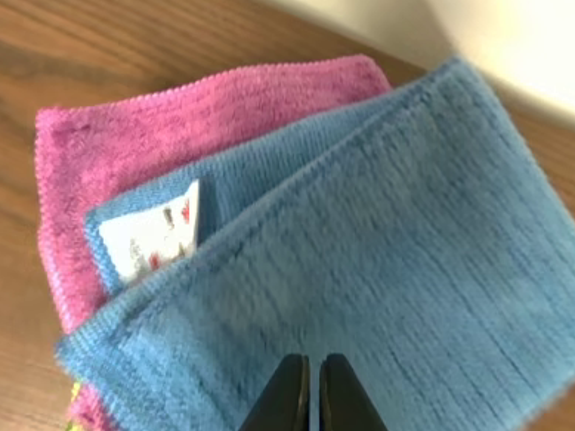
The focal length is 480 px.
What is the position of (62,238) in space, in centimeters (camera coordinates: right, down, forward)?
(-7.2, 0.7, 15.7)

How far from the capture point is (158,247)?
0.487 feet

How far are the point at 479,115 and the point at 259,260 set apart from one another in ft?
0.28

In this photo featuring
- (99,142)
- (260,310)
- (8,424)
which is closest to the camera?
(260,310)

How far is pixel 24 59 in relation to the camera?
0.834 ft

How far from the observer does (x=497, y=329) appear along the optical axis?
0.474 feet

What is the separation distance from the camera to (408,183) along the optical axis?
0.485 feet

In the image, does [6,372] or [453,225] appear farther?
[6,372]

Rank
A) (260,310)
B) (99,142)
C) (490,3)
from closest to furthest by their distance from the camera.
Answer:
1. (260,310)
2. (99,142)
3. (490,3)

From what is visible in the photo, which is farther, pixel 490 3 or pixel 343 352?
pixel 490 3

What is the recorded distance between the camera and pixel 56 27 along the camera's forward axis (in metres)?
0.26

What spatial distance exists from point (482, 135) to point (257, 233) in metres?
0.08

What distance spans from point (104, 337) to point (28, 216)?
14.4 centimetres

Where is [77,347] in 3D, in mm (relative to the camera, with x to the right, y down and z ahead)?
(-54, 34, 127)

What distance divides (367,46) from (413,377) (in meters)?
0.21

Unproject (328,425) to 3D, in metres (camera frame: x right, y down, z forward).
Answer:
(0.006, 0.029, 0.066)

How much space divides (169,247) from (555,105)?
0.27 metres

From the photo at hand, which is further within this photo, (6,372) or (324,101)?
(6,372)

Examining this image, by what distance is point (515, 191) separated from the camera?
0.15m

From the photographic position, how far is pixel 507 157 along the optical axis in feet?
0.51

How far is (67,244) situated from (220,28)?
0.543 feet

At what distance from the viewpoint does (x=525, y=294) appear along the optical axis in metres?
0.15

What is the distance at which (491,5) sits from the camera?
26.8 centimetres
